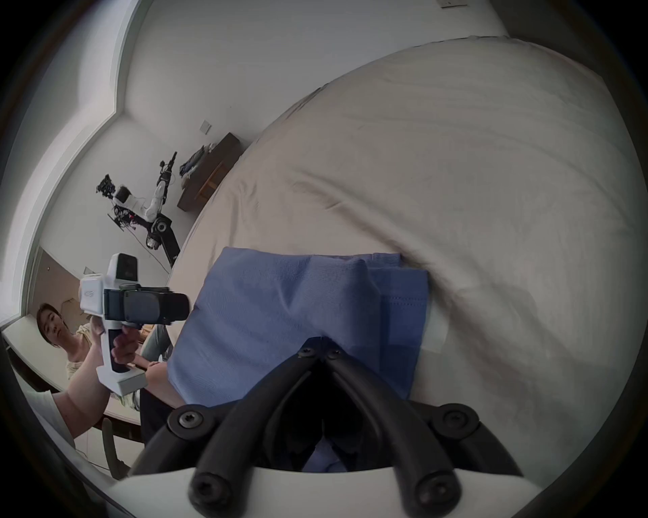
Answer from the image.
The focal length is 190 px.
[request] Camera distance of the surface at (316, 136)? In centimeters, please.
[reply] Depth: 33.7 cm.
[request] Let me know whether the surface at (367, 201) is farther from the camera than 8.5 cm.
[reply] Yes
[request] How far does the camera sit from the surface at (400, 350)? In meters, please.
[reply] Estimated at 0.087 m.
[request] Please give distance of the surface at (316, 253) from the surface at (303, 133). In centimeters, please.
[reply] Around 40.1 cm.
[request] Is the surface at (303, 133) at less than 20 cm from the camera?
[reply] No
